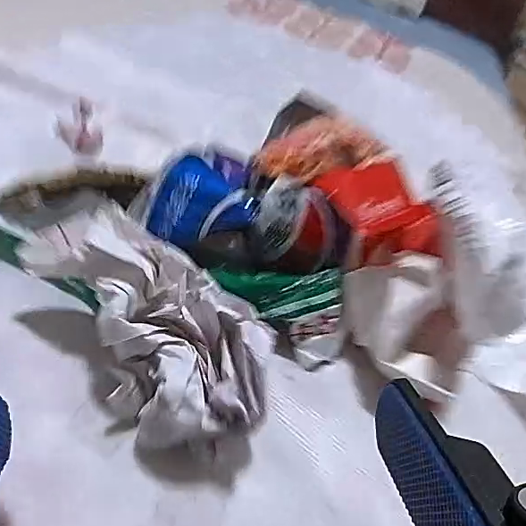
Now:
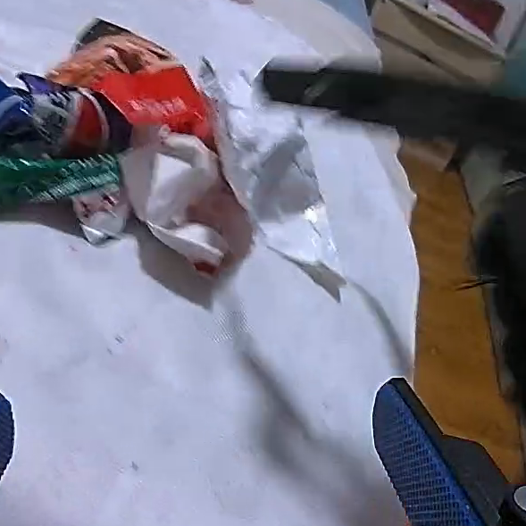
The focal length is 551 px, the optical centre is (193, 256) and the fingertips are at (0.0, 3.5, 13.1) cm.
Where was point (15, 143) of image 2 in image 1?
[224, 244]
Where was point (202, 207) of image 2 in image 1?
[425, 334]
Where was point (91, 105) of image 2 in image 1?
[314, 209]
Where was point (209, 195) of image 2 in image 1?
[430, 318]
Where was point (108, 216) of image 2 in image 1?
[324, 339]
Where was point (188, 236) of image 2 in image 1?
[411, 367]
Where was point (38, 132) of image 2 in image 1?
[254, 236]
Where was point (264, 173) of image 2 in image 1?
[488, 295]
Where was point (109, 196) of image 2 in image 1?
[329, 318]
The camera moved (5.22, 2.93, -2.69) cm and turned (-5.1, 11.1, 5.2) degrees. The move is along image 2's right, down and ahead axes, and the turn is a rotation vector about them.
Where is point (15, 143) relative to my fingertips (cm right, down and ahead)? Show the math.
Match in image 1: (224, 244)
Lens distortion: too large to triangulate
Depth by eye ≈ 23.3 cm
Right of the camera ≈ -7.9 cm
Down from the camera ≈ -5.0 cm
Offset = (right, down, depth) - fingertips = (-7.9, -5.0, 23.3) - (0.0, 3.5, 13.1) = (-7.9, -8.5, 10.2) cm
Would the fingertips close on that exact spot? no
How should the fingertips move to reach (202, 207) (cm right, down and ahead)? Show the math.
Match in image 1: (425, 334)
Lens distortion: too large to triangulate
Depth by eye ≈ 25.3 cm
Right of the camera = (x - centre x) · depth / focal length = (202 - 193) · 25.3 / 551 = 0.4 cm
Down from the camera = (y - centre y) · depth / focal length = (207 - 256) · 25.3 / 551 = -2.2 cm
Offset = (right, down, depth) - fingertips = (0.4, -2.2, 25.3) - (0.0, 3.5, 13.1) = (0.4, -5.7, 12.2) cm
Would the fingertips close on that exact spot? no
